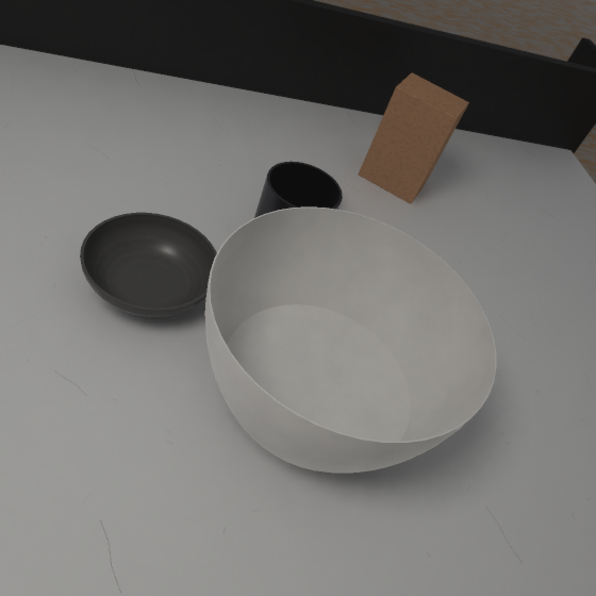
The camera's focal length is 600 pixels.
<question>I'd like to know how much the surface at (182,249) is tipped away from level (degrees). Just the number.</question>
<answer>45</answer>
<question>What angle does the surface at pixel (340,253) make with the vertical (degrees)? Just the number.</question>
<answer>14</answer>
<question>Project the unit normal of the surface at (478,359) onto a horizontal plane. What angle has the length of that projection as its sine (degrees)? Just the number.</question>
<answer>83</answer>
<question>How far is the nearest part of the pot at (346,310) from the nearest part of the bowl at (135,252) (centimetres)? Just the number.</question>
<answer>2</answer>
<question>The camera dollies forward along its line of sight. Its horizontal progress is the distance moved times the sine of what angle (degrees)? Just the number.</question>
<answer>45</answer>
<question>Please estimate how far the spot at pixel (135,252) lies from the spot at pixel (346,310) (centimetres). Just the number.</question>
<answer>24</answer>
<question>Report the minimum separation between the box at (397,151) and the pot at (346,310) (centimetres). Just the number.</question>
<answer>24</answer>
